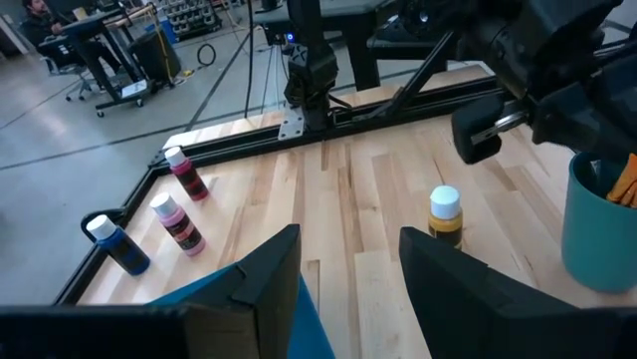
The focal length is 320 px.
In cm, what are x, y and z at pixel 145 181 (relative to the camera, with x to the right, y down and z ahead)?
(-35.6, -0.1, 65.0)

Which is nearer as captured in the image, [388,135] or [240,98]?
[388,135]

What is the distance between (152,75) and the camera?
4173 mm

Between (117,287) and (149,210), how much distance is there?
16.7 cm

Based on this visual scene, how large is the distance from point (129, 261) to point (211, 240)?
114 mm

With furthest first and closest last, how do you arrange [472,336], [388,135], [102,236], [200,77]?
1. [200,77]
2. [388,135]
3. [102,236]
4. [472,336]

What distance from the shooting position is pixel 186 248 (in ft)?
1.527

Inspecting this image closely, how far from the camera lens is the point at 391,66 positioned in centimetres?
88.9

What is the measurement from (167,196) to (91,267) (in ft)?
0.650

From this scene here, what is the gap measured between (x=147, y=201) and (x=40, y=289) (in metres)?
1.894

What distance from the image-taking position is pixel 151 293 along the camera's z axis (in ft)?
1.436

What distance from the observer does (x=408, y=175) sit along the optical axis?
0.491 meters

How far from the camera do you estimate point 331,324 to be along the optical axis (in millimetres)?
340

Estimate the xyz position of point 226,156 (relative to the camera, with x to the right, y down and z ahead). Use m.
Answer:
(-0.192, -0.053, 0.654)

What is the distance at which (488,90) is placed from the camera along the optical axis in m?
0.599

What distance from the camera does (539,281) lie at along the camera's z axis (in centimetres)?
32.0

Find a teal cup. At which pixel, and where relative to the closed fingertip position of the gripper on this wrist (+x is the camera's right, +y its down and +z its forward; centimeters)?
(599, 234), offset (21.3, 2.3, 14.5)

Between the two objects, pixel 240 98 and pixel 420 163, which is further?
pixel 240 98
